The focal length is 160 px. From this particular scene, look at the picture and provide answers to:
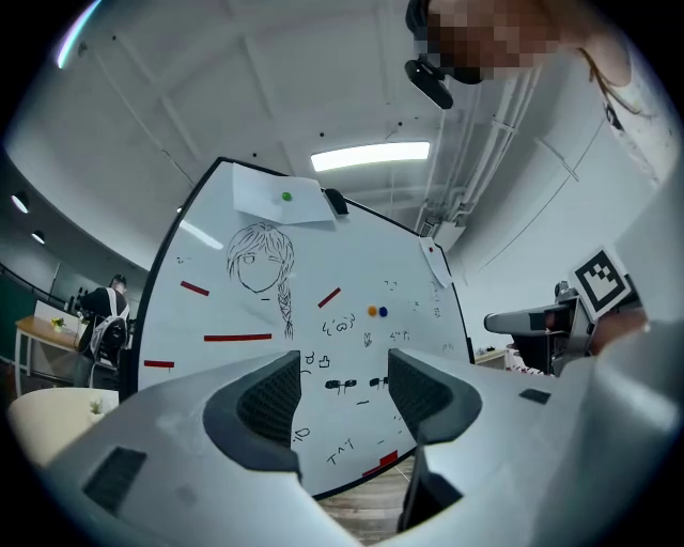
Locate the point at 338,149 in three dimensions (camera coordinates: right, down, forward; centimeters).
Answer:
(-6.4, -123.3, 137.6)

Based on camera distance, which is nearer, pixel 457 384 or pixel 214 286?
pixel 457 384

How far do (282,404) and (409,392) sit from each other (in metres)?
0.07

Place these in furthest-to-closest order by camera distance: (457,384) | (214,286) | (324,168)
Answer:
(324,168), (214,286), (457,384)

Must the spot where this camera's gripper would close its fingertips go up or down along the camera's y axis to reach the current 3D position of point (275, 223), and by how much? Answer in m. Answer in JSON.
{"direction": "up", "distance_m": 0.185}

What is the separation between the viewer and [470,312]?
8.193 ft

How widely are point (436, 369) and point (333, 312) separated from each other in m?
0.34

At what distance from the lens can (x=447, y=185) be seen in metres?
2.12

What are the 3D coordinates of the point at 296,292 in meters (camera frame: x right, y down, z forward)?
(-0.111, 0.045, 0.362)

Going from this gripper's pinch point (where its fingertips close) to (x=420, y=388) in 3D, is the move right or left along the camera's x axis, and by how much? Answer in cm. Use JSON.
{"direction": "right", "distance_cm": 2.7}

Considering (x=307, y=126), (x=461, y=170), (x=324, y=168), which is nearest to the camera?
(x=324, y=168)

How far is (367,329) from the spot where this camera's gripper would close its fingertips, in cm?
32.7

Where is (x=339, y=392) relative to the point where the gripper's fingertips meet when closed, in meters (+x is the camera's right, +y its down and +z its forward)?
(-0.020, 0.213, 0.201)

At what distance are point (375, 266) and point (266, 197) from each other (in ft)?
1.32

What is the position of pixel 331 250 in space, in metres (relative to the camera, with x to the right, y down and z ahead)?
(-0.037, -0.065, 0.467)

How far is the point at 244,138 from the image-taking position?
161.9 cm

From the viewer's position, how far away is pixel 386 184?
2.45 m

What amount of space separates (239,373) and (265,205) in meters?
0.44

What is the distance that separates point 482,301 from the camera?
2262 millimetres

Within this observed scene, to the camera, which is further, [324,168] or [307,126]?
[307,126]

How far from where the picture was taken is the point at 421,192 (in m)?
2.50

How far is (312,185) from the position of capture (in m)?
0.53

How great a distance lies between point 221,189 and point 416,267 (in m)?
0.76

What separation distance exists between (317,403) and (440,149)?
286.1 centimetres

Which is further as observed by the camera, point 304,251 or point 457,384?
point 304,251

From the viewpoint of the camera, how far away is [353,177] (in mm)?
2361

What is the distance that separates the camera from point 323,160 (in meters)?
1.45
